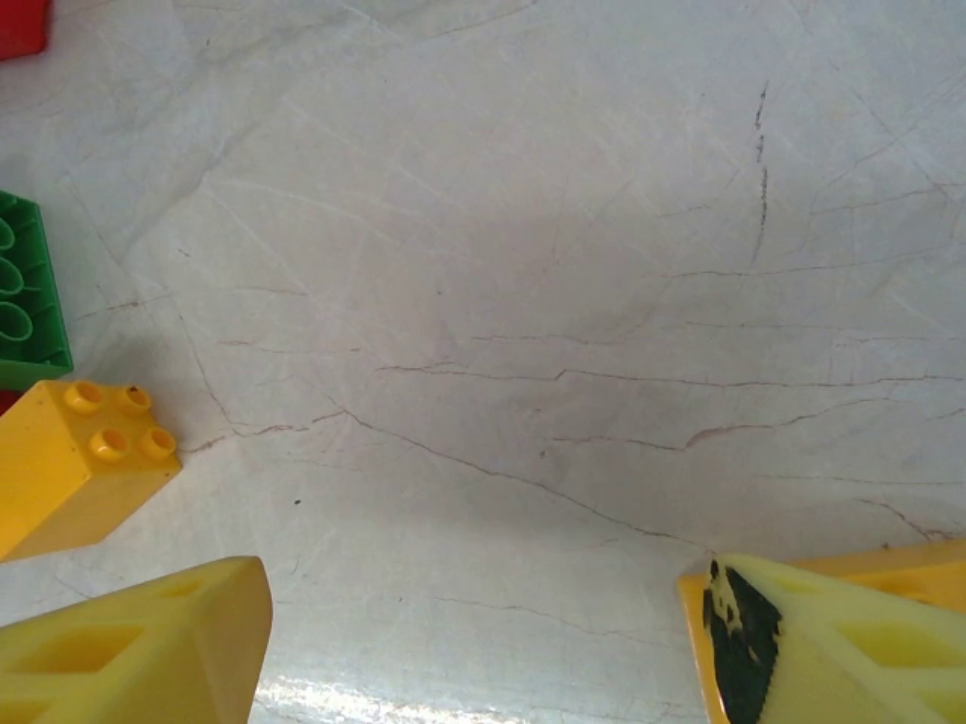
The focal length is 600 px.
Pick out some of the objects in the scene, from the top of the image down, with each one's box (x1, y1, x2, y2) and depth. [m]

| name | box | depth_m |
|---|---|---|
| yellow toy block | [0, 382, 181, 561] | 0.148 |
| yellow toy block | [678, 540, 966, 724] | 0.109 |

